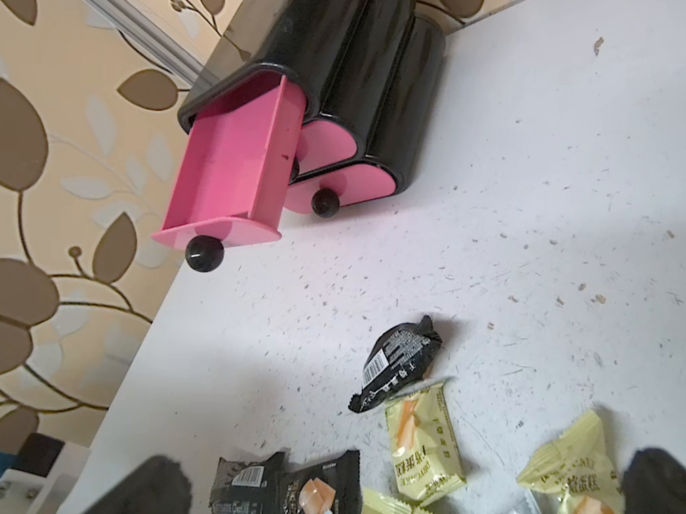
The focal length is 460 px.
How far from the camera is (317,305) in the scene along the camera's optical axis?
0.479m

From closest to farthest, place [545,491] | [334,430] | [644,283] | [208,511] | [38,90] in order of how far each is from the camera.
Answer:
[545,491]
[644,283]
[334,430]
[208,511]
[38,90]

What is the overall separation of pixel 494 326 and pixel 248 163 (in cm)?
24.4

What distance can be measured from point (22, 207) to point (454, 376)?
0.691 metres

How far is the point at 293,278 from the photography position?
53.7 centimetres

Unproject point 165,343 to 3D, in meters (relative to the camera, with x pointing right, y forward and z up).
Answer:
(-0.250, 0.701, -0.113)

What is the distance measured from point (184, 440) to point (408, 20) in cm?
49.9

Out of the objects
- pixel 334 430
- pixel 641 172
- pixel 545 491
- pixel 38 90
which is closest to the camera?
pixel 545 491

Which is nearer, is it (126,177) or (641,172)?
(641,172)

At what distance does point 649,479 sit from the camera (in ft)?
0.266

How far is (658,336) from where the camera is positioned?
24.0 centimetres

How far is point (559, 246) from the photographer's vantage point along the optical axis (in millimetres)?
308

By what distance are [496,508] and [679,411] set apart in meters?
0.114

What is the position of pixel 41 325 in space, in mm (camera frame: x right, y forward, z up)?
(-440, 740, -92)

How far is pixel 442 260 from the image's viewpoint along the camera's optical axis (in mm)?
383

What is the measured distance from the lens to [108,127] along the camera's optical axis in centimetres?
79.5

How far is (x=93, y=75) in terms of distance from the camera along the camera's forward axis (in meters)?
0.782

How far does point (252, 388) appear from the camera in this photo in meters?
0.496

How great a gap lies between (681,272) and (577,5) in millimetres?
285

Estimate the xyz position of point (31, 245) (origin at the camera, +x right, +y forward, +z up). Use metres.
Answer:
(-0.452, 0.730, 0.019)

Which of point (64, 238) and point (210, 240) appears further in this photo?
point (64, 238)

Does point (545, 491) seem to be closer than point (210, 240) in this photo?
Yes

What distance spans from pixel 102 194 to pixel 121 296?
6.28 inches
